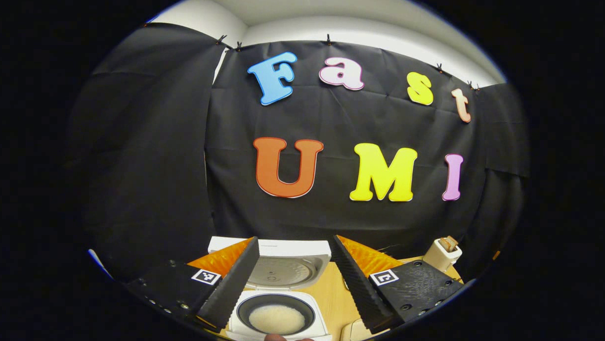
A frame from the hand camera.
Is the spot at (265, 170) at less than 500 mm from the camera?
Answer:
No
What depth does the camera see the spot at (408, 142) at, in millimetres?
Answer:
615 mm
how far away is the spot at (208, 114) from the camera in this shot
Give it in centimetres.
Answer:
65.0 cm
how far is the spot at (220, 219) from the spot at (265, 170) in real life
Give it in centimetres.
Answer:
40.2 cm
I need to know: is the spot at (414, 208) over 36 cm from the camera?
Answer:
Yes
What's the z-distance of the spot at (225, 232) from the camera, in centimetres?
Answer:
72.3 cm
